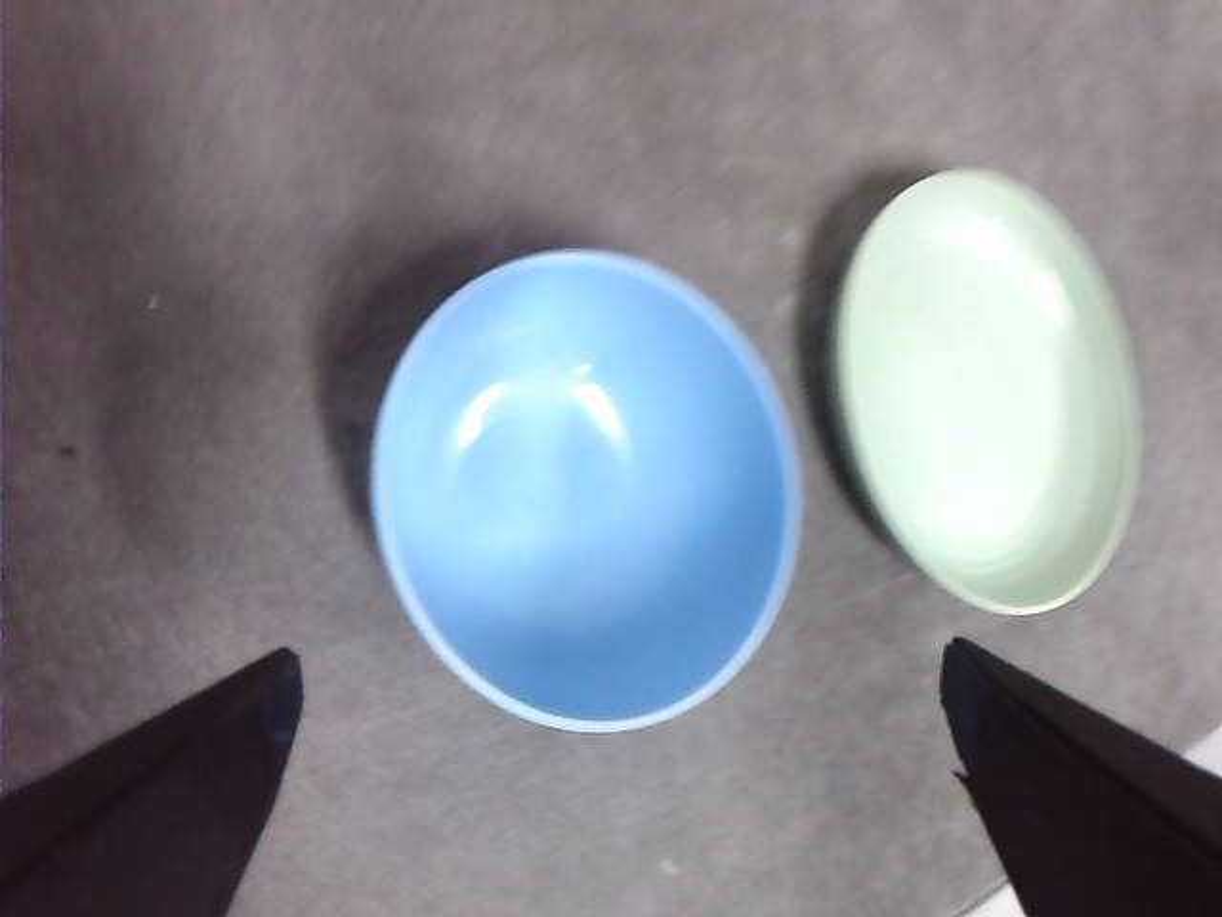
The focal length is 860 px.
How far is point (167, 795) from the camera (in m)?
0.092
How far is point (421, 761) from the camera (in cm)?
26.7
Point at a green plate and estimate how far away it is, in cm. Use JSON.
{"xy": [986, 381], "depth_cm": 41.2}
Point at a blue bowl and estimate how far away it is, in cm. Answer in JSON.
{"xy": [587, 488], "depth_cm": 30.2}
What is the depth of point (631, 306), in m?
0.276
